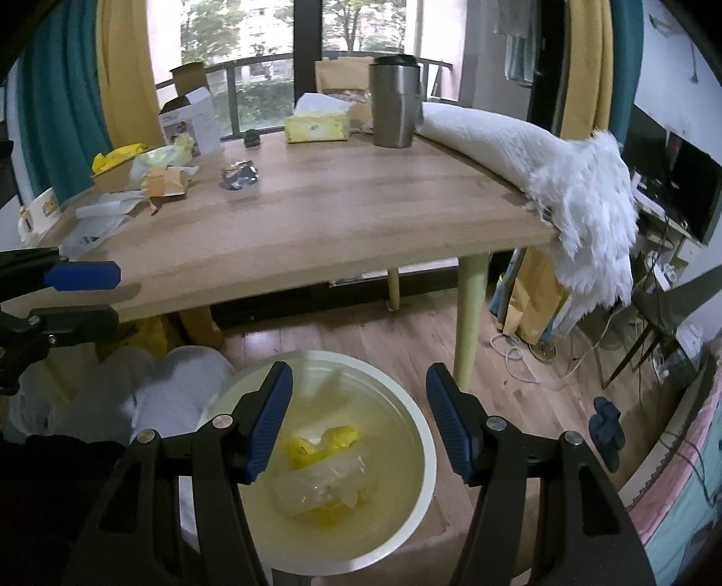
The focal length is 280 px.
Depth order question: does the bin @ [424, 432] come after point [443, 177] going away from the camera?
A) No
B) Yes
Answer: A
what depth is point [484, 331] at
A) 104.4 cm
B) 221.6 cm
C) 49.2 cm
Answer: A
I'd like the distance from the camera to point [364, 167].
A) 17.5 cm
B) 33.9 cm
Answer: B
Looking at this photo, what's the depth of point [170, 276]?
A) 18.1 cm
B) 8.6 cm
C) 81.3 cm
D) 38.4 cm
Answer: A
